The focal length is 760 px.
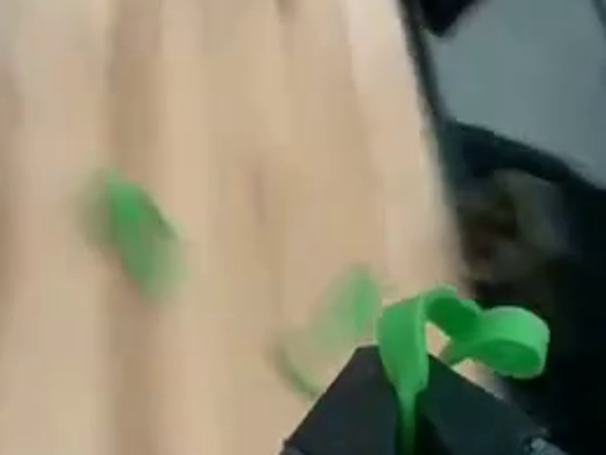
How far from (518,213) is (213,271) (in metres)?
0.153

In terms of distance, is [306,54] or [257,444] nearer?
[257,444]

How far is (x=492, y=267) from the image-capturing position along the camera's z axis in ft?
1.227

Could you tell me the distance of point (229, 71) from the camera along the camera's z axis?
0.387 meters

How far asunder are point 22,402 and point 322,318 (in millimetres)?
134

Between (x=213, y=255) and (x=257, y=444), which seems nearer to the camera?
(x=257, y=444)

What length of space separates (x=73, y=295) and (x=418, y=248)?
17.9 cm

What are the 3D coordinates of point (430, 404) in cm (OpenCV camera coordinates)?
(1.4, 2.0, 8.3)

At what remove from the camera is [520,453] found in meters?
0.071

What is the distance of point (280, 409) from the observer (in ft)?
0.995

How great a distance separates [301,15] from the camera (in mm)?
439

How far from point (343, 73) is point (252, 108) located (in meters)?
0.074

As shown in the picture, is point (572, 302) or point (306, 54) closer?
point (572, 302)

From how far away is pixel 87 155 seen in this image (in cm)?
32.1

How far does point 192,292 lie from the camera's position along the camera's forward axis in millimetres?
312

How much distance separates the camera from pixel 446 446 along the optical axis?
0.072 m

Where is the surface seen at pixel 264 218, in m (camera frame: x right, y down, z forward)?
(-0.018, -0.004, 0.350)
